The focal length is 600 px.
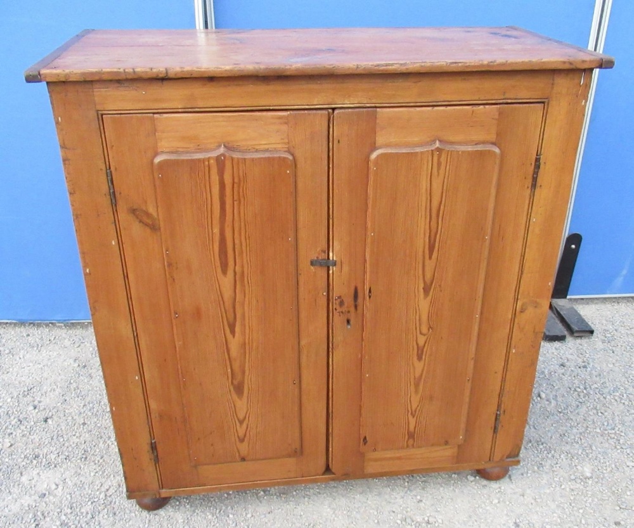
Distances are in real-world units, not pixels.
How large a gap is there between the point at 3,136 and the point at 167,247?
122 centimetres

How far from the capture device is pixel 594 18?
2115mm

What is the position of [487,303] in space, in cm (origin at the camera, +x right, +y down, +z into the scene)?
(42, 10, 146)

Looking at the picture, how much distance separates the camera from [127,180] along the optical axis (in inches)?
48.8

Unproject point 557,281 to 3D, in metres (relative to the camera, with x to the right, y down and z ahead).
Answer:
(1.04, 0.07, 2.58)

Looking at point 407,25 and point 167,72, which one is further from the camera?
point 407,25

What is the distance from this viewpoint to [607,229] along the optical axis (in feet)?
8.14

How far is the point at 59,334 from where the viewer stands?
96.6 inches

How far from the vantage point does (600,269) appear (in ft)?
8.46

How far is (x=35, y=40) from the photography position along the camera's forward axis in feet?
6.59

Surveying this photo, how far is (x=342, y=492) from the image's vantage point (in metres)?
1.73

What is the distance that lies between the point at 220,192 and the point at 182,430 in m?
0.65

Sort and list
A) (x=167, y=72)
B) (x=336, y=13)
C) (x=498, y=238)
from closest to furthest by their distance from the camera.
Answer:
(x=167, y=72) → (x=498, y=238) → (x=336, y=13)

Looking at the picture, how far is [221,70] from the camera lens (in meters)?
1.14

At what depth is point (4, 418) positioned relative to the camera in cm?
200

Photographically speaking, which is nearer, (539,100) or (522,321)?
(539,100)

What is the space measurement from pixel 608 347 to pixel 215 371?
5.48 feet

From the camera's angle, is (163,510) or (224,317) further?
(163,510)

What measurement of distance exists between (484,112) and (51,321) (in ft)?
6.59

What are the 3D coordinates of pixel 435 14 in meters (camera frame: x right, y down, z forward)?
(0.41, -0.87, 2.09)

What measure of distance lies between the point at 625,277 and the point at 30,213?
2.47 meters

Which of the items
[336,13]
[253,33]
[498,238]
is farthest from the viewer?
[336,13]

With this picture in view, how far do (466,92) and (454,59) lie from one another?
2.8 inches
